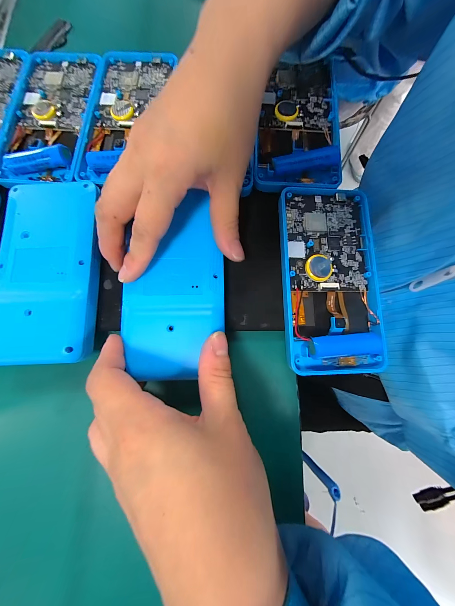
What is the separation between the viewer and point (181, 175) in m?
0.114

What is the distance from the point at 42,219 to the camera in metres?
0.168

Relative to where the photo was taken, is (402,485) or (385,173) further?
(402,485)

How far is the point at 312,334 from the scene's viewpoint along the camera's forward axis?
162mm

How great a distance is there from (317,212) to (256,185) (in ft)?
0.174

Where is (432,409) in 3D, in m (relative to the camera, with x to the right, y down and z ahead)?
(0.130, 0.067, 0.142)

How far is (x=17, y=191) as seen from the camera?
6.75 inches

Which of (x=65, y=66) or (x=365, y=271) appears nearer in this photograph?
(x=365, y=271)

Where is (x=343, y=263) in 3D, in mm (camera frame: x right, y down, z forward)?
(90, -32, 168)

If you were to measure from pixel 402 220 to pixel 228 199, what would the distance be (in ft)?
0.446

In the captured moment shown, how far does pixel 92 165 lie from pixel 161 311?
0.134m

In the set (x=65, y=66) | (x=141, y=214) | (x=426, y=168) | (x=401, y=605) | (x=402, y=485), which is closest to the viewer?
(x=401, y=605)

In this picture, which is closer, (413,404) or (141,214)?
(141,214)

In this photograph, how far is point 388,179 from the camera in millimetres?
167

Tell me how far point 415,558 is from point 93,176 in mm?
1208

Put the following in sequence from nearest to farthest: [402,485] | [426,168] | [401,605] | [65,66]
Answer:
[401,605] < [426,168] < [65,66] < [402,485]

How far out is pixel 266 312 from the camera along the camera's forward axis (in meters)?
0.172

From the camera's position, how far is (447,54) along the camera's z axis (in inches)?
4.36

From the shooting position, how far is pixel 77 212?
16.8 centimetres

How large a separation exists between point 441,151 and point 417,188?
2.3 centimetres

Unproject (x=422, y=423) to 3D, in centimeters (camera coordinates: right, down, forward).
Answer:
(13.0, 7.9, 15.0)

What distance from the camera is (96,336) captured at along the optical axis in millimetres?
174

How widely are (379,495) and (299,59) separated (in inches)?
46.56
